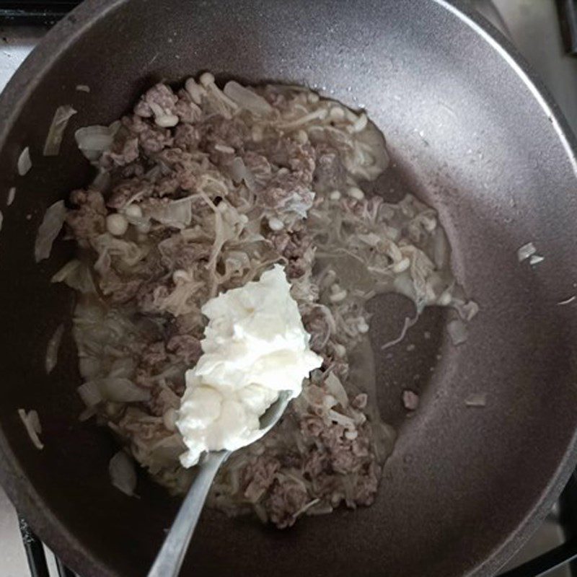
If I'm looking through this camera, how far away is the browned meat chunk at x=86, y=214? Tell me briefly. Roughly 54.0 cm from the viewpoint.
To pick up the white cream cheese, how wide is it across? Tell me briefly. It's about 4.5 cm across.
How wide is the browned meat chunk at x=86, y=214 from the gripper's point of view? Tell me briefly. roughly 1.7 cm
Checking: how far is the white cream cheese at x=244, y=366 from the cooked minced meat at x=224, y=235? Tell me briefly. Around 8.6 cm, point to point.
